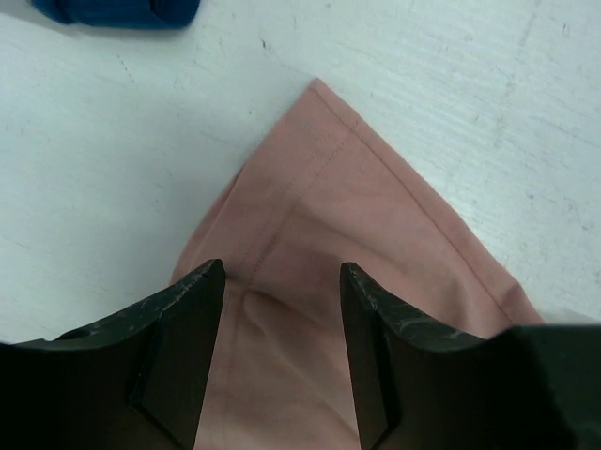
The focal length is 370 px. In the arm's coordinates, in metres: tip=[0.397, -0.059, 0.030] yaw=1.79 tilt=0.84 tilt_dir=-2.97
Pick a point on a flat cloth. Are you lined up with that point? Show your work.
Flat cloth: at (376, 216)
Spot straight below the gripper: (279, 264)
Error right in the image: about 0.043 m
Error up in the image: about 0.021 m
Image right, in the arm's axes = (cos(yaw), sin(yaw)) = (cos(1.79), sin(1.79)) = (-0.217, 0.976)
Image up, in the arm's axes = (-sin(yaw), cos(yaw)) = (-0.976, -0.217)
Move = error right * image right + error up * image up = 0.043 * (-0.217, 0.976) + 0.021 * (-0.976, -0.217) = (-0.030, 0.037) m
Goal = tip + move = (0.397, -0.059) + (-0.030, 0.037) = (0.367, -0.022) m
Distance to move = sqrt((-0.030)^2 + 0.037^2) = 0.048 m
Lined up (within 0.02 m)? 0.048 >= 0.02, so no
